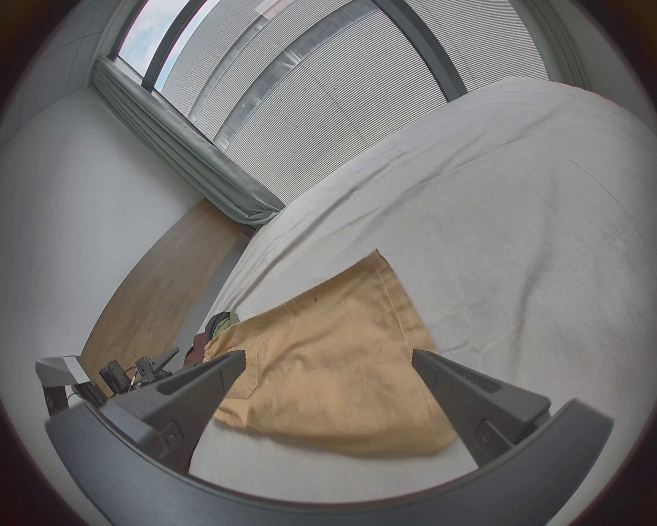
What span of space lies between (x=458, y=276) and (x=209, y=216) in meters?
1.389

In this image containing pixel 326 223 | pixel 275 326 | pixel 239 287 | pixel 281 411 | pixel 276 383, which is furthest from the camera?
pixel 239 287

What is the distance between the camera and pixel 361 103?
754 mm

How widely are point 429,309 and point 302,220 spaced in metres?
0.607

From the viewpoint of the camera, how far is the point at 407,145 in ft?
1.662

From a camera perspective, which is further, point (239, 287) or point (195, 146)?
point (195, 146)

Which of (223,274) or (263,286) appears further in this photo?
(223,274)

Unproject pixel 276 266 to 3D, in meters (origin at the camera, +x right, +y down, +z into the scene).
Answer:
(-0.163, 0.008, 0.552)

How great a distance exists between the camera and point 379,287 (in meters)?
0.231

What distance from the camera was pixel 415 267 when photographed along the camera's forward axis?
8.48 inches

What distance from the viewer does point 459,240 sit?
19.0cm

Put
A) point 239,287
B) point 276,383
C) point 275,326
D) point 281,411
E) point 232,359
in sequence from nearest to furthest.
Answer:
point 232,359 → point 281,411 → point 276,383 → point 275,326 → point 239,287

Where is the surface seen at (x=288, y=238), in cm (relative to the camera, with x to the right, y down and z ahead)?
(-14.8, -9.7, 66.5)

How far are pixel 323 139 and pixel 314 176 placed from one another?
0.243 meters

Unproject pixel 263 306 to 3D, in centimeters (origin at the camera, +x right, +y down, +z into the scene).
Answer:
(-16.9, 11.2, 44.3)

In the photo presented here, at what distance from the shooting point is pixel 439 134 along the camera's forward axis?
40.6 cm

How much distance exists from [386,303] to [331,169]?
1.055m

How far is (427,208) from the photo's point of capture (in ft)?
0.866

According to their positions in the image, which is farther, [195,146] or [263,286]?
[195,146]

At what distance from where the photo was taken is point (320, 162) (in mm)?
1017

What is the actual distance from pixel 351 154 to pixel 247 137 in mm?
679

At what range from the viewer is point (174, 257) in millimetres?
828

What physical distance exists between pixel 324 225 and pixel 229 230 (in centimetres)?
99.9
